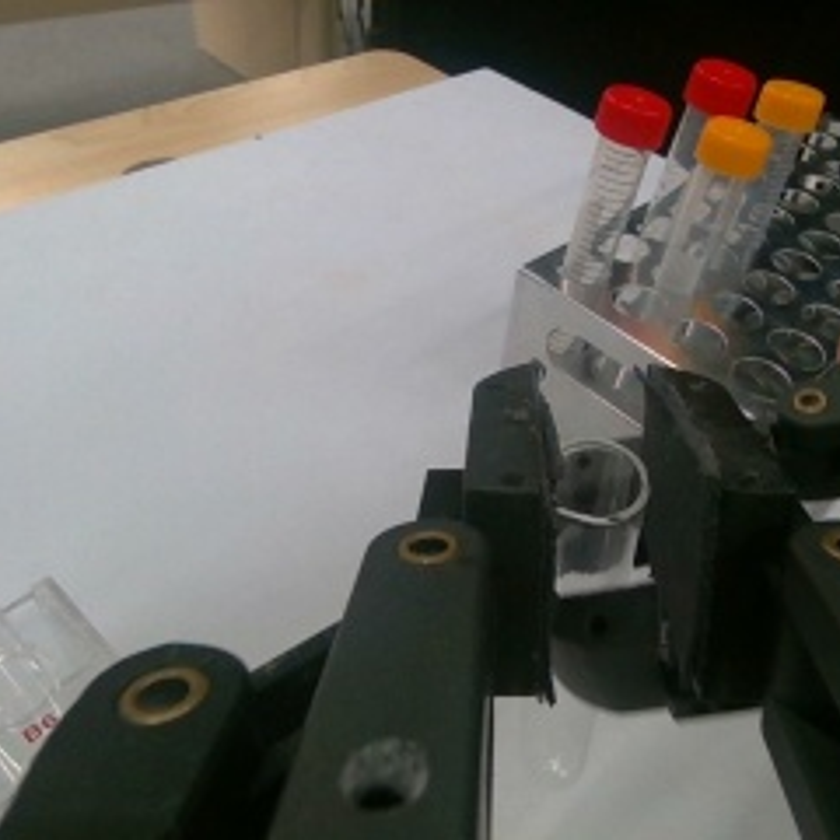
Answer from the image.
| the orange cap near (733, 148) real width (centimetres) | 2.0 |
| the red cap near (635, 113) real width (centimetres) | 2.0 |
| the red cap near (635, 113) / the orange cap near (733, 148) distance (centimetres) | 3.2 |
